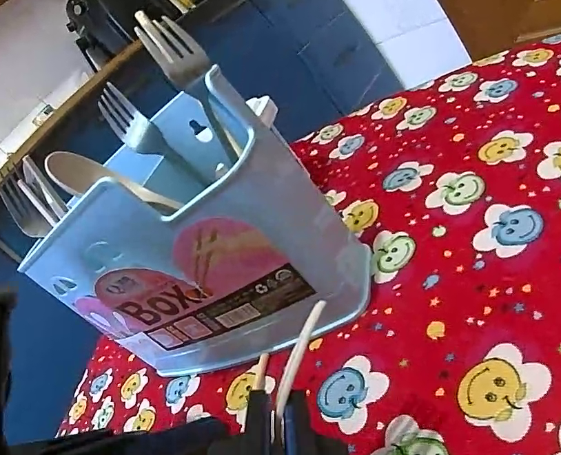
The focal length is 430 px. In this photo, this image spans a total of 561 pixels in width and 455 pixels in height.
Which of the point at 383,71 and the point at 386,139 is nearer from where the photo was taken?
the point at 386,139

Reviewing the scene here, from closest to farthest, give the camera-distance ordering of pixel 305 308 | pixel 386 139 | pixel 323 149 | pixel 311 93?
pixel 305 308 → pixel 386 139 → pixel 323 149 → pixel 311 93

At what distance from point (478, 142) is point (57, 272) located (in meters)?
0.289

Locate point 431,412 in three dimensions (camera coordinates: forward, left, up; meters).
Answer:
(0.153, -0.063, -0.074)

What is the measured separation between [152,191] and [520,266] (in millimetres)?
194

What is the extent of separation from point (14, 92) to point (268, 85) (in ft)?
2.545

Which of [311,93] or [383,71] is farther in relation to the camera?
[383,71]

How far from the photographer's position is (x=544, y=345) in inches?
5.49

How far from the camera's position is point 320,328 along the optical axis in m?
0.232

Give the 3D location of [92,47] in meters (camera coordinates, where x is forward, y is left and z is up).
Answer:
(1.004, 0.501, 0.511)

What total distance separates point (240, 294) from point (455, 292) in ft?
0.364

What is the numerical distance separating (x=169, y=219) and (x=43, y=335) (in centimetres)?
59.9

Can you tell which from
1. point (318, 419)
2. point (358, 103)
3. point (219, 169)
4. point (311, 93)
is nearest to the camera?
point (318, 419)

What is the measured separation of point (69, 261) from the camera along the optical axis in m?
0.227

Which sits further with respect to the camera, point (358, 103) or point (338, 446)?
point (358, 103)

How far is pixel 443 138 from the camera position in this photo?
0.973 ft

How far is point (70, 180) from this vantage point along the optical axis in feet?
0.641

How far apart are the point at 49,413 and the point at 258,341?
1.976 feet

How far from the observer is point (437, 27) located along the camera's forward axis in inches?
48.57

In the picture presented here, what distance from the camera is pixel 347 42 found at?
1.279 meters

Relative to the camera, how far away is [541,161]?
8.26 inches

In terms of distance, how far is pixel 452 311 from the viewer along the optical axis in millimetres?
183

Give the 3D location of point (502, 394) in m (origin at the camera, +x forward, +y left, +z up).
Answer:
(0.137, -0.086, -0.061)
